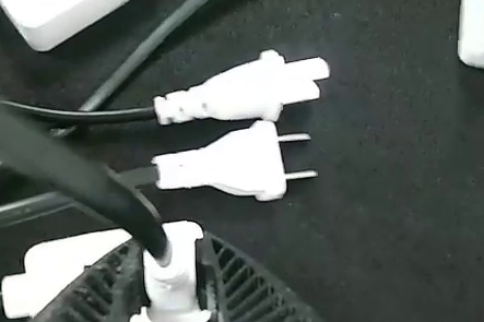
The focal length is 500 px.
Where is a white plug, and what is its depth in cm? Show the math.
Location: (255, 88)
Edges: (189, 120), (326, 62)
Apparent size = √((326 − 189)² + (120 − 62)²) = 149 px
Physical size ≈ 4.5 cm
Depth = focal length × physical size ÷ apparent size = 500 × 4.5 ÷ 149 = 15.1 cm
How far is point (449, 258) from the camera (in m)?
0.166
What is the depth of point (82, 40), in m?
0.151
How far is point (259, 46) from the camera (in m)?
0.160
